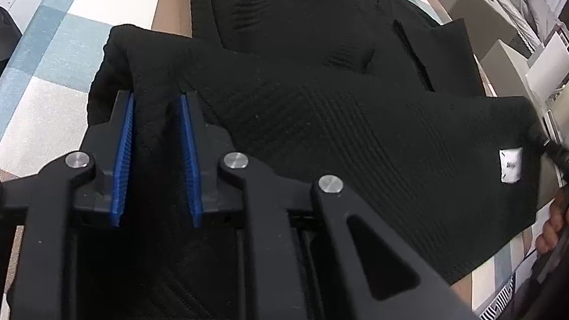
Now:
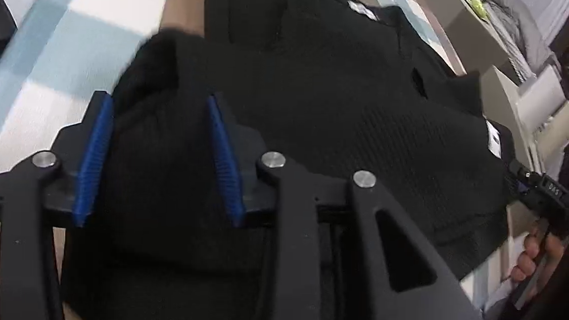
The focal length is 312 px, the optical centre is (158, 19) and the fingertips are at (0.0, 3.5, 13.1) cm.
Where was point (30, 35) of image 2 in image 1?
[34, 39]
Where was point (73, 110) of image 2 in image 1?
[79, 108]
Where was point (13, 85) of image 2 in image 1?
[19, 87]
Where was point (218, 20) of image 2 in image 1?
[206, 13]
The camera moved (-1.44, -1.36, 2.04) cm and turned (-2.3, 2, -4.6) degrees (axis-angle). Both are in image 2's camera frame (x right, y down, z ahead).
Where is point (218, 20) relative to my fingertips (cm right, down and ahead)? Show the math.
Same point in image 1: (206, 13)
Lens distortion: small
Without the rotation = (206, 13) rotated by (2.3, -2, 4.6) degrees = (196, 4)
Parallax in x = 196 - 218 = -22 px
Pixels from centre = 196 - 158 = 38 px
Depth = (focal length * move right - pixels from centre * move ahead) / parallax = (312 * (-1.44) - 38 * 2.04) / (-22) = (-449.28 - 77.52) / (-22) = -526.8 / (-22) = 23.9 cm
Right of the camera = (x - centre x) * depth / focal length = (218 - 158) * 23.9 / 312 = 4.6 cm
Down from the camera = (y - centre y) * depth / focal length = (20 - 19) * 23.9 / 312 = 0.1 cm
Offset = (right, down, depth) - fingertips = (4.6, 0.1, 23.9) - (0.0, 3.5, 13.1) = (4.6, -3.4, 10.8) cm
Would closing now pinch that exact spot? no
